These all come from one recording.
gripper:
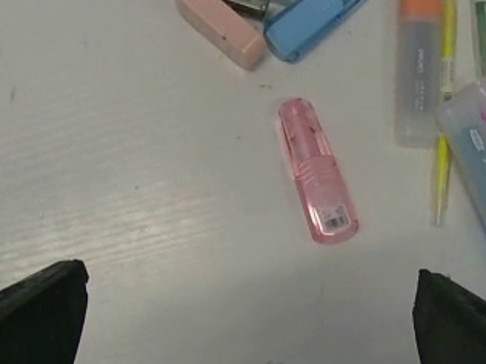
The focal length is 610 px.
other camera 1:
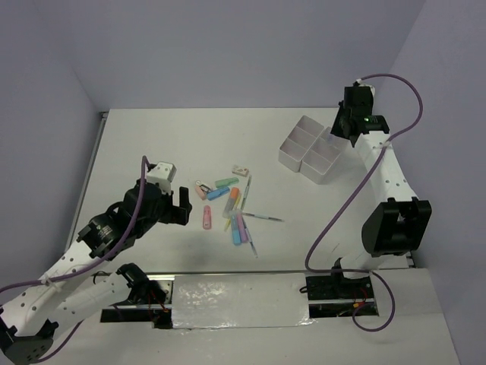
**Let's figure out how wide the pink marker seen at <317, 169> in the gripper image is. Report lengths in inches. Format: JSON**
{"answer_in": 1.0}

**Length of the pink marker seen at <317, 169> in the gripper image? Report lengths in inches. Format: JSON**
{"answer_in": 3.3}

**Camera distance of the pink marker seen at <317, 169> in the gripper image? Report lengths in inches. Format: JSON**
{"answer_in": 13.3}

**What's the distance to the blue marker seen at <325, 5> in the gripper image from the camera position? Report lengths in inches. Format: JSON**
{"answer_in": 13.7}

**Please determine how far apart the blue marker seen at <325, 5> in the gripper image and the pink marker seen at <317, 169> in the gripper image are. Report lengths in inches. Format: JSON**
{"answer_in": 3.8}

